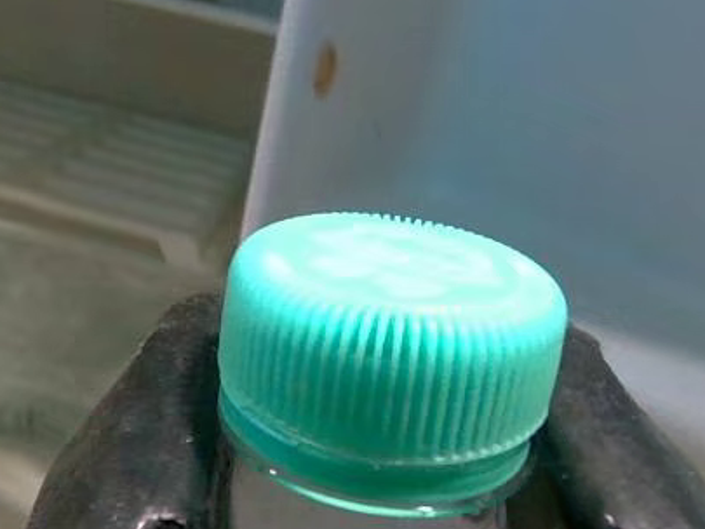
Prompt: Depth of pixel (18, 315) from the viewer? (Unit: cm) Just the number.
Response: 52.6

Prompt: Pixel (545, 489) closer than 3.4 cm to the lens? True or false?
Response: false

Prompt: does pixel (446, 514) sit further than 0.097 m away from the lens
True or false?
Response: false

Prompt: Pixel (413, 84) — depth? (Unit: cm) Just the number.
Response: 24.4

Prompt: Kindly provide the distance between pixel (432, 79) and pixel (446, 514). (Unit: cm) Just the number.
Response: 20.6

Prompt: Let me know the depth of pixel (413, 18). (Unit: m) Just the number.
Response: 0.225

